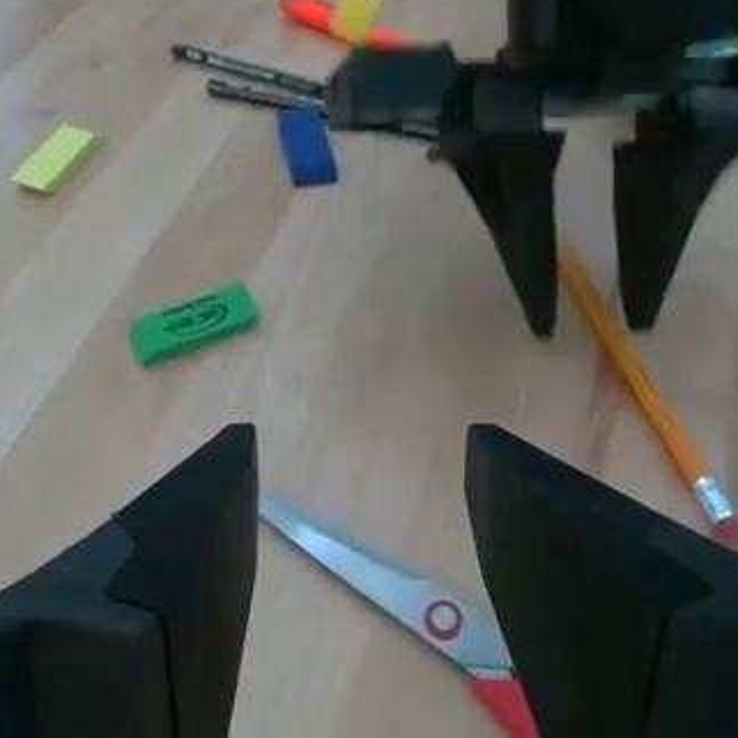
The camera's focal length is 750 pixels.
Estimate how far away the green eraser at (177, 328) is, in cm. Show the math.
Actual span ≈ 4.9 cm
Edges: (134, 345), (253, 301)
Apparent span = √((253 − 134)² + (345 − 301)²) = 127 px
Distance = focal length × actual span ÷ apparent span = 750 × 4.9 ÷ 127 = 28.9 cm
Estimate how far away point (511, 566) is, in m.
0.089
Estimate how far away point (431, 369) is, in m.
0.278
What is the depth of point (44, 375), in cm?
28.4
